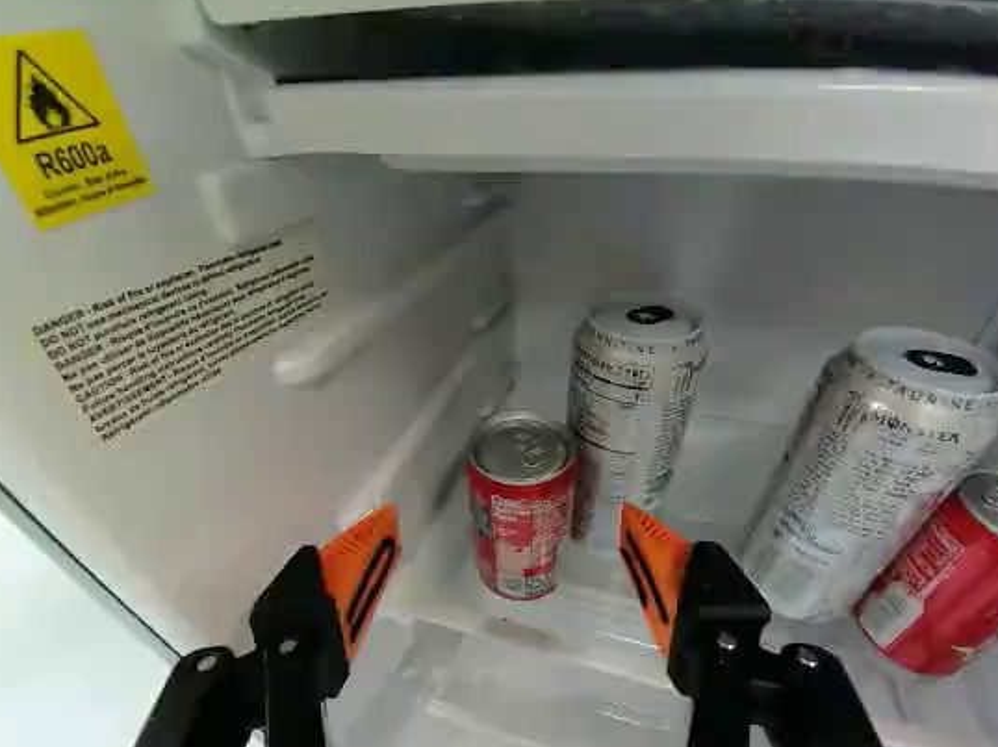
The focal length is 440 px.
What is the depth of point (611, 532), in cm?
26.9
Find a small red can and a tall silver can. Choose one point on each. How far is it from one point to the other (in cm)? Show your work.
Small red can: at (522, 516), depth ≈ 22.0 cm
Tall silver can: at (633, 412), depth ≈ 21.6 cm
Difference across the image ≈ 7.5 cm
Depth difference = 22.0 − 21.6 = 0.4 cm
Total distance = √(difference across the image² + depth difference²) = √(7.5² + 0.4²) = 7.5 cm
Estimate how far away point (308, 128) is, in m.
0.123
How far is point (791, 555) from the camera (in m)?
0.231
